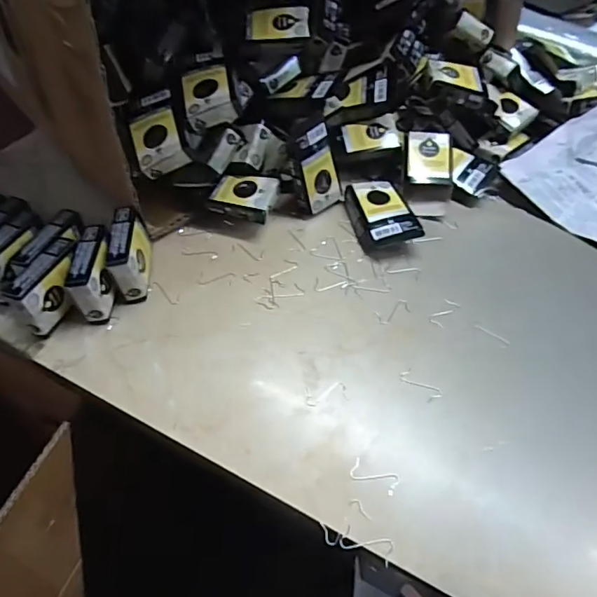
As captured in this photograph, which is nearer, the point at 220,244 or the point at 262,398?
the point at 262,398

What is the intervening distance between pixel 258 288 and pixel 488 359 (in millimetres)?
223

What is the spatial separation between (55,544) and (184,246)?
0.303 m

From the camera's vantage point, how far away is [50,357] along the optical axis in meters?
0.414

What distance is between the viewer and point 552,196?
0.544 m

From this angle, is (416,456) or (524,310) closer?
(416,456)

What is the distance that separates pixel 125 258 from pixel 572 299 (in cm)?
42.9

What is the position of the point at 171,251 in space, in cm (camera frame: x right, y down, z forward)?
(-13.1, -4.8, 49.5)

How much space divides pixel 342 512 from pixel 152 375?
0.625 feet

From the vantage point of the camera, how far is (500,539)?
0.335 meters

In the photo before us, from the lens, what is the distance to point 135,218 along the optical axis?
447mm

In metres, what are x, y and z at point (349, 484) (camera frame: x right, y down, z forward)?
(0.038, 0.137, 0.354)

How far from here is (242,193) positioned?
50.1 centimetres

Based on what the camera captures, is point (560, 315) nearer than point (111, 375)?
No

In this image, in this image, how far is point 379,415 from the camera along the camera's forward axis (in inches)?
15.45

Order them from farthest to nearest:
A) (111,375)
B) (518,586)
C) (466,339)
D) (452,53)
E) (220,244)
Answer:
1. (452,53)
2. (220,244)
3. (466,339)
4. (111,375)
5. (518,586)

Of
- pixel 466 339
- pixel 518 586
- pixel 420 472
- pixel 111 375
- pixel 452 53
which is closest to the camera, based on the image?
pixel 518 586

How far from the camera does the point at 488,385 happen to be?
0.416 metres

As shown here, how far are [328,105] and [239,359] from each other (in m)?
0.308

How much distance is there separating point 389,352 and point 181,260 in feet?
0.743

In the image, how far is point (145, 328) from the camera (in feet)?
1.438

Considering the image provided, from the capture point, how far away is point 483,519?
0.344 metres

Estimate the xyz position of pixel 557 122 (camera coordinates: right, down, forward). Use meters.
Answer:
(0.336, -0.228, 0.623)
